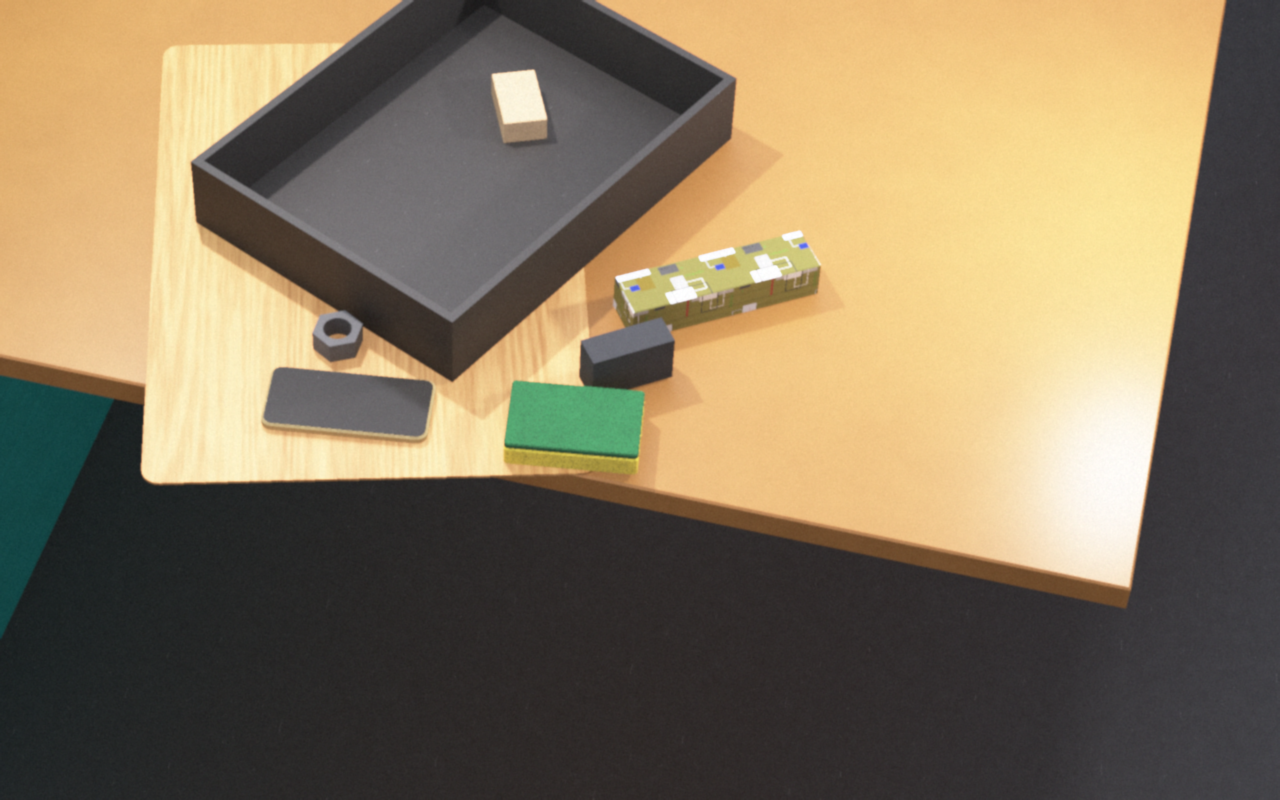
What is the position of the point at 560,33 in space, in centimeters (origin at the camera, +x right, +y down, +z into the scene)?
(-7.5, -34.7, 292.3)

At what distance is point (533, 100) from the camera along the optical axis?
2.848 m

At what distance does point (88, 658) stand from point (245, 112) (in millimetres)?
761

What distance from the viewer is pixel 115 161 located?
281.5cm

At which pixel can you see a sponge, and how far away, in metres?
[574, 427], 2.585 metres

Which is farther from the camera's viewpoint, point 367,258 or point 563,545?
point 563,545

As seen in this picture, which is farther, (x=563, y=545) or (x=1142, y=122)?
(x=563, y=545)

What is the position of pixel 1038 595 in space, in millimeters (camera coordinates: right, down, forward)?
(446, 219, 3456)

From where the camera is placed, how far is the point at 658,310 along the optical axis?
8.779 feet

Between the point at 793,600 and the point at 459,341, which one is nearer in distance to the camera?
the point at 459,341

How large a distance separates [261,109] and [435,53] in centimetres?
23.1

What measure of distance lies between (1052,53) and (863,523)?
2.067 ft

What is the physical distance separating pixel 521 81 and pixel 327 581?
30.89 inches

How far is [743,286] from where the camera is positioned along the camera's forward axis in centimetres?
269.5

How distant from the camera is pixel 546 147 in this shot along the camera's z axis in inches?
111.97

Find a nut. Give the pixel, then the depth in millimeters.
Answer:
[334, 327], 2673 millimeters

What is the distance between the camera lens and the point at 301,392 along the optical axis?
2622 mm

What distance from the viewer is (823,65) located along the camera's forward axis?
2.944 meters

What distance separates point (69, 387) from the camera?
2660 millimetres
